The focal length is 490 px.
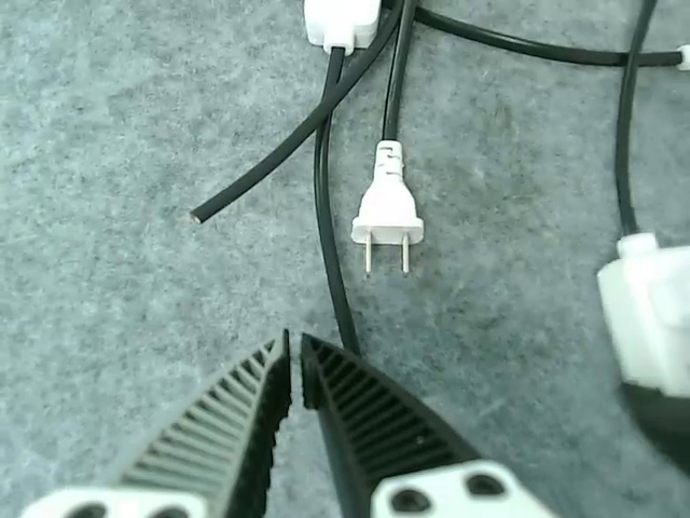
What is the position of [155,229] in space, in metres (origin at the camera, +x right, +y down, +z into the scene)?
(-0.061, -0.009, 0.167)

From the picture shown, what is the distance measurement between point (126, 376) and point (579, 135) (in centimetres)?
17.2

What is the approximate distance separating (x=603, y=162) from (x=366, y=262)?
0.289ft

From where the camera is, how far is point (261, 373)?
0.349 ft

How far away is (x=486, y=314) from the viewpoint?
16.2 cm

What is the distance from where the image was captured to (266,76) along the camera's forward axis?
0.576ft

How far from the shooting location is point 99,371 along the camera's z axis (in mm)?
161

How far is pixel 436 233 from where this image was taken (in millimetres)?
165

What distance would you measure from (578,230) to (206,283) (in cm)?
12.6

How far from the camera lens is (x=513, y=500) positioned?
7.2 cm

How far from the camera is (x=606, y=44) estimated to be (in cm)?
17.2

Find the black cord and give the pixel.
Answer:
[395, 97]

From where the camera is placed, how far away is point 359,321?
0.16m

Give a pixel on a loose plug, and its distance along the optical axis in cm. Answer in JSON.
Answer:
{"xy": [388, 212], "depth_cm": 15.6}

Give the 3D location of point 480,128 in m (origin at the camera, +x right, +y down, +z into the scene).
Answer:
(0.050, -0.043, 0.169)

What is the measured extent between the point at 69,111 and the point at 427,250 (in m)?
0.14
